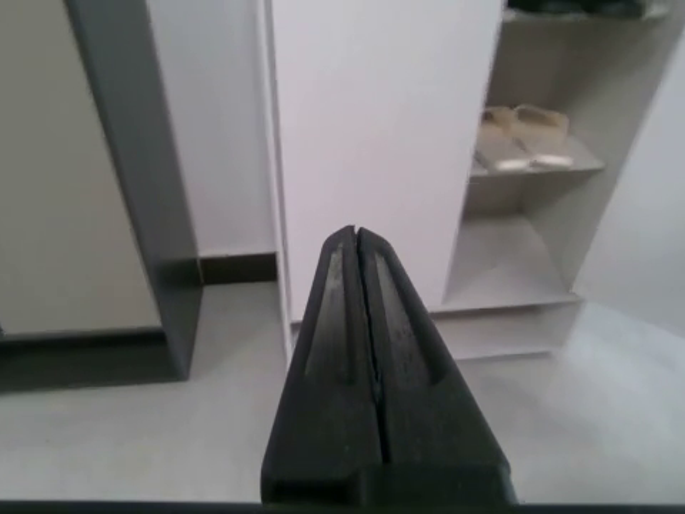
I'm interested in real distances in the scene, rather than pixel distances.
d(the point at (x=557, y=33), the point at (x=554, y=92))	0.08 meters
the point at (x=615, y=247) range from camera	0.62 meters
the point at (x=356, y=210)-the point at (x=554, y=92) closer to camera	the point at (x=356, y=210)
